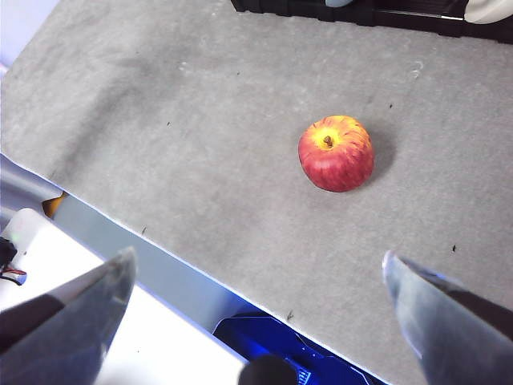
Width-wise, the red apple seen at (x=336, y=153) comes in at 7.1 centimeters.
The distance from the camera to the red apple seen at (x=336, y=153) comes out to 33.1 centimeters.
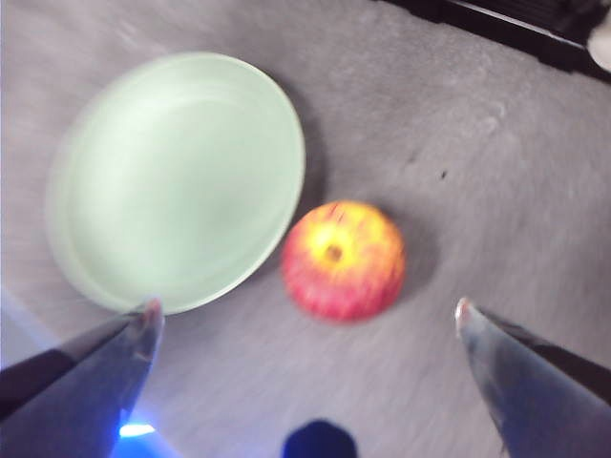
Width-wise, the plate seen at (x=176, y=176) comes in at 22.5 centimeters.
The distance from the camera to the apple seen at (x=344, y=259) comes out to 23.2 centimeters.
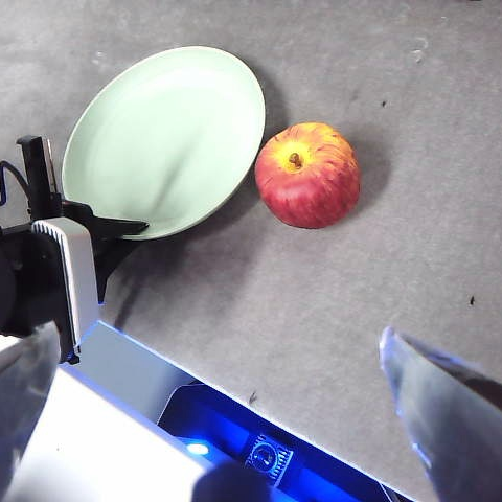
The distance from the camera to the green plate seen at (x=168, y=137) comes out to 45.2 centimeters.
